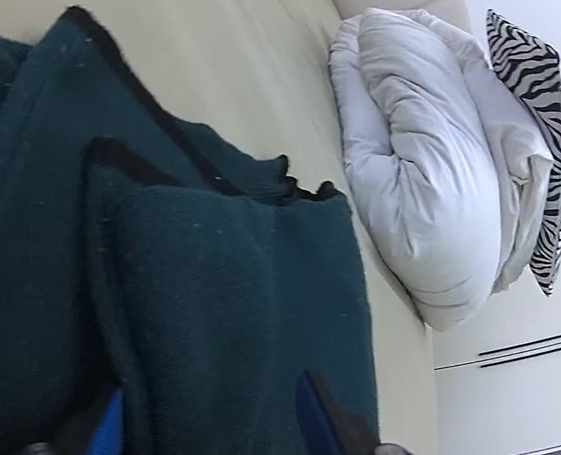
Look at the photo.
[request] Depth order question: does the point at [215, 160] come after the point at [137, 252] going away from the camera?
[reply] Yes
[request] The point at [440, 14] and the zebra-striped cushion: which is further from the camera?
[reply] The point at [440, 14]
